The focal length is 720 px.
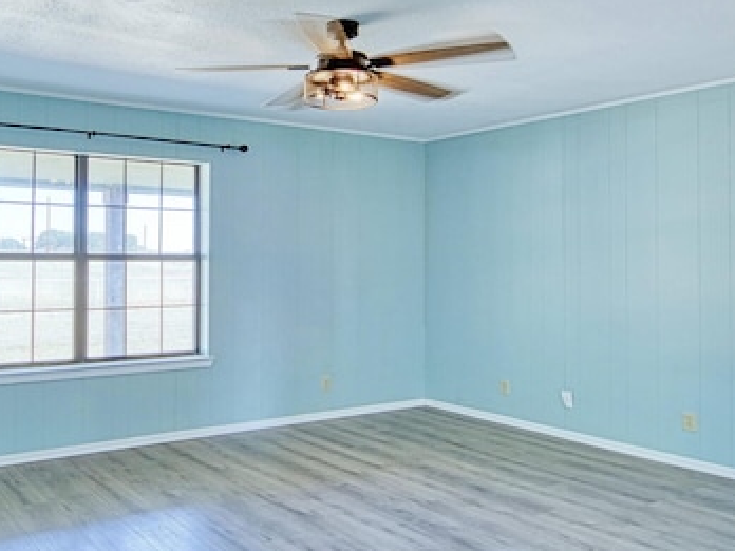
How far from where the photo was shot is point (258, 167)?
18.3 feet

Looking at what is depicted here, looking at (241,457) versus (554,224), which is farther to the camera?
(554,224)

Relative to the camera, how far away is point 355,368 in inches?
246

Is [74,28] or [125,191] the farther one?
[125,191]

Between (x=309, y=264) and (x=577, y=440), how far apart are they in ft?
7.89

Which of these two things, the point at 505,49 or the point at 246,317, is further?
the point at 246,317

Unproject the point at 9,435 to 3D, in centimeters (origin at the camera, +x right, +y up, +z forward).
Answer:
(-230, -104, 437)

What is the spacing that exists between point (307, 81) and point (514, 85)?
6.56 ft

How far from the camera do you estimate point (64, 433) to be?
15.1 ft

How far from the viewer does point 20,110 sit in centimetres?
437

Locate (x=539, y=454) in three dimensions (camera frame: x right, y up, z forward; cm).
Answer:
(115, -122, 518)

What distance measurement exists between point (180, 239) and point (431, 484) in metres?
2.49

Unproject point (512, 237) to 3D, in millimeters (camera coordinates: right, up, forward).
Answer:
(1149, 316, 6080)

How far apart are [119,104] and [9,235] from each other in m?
1.18

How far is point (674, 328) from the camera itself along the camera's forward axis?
5124mm

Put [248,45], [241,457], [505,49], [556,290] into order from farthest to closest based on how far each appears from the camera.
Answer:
1. [556,290]
2. [241,457]
3. [248,45]
4. [505,49]

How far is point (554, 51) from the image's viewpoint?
13.0ft

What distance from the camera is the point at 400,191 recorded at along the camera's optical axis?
6569mm

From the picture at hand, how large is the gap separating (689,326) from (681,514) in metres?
1.41

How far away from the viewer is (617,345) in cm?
543

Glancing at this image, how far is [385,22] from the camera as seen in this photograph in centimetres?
334

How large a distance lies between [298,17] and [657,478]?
363 cm

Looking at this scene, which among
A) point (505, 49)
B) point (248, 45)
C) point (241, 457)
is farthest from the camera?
point (241, 457)
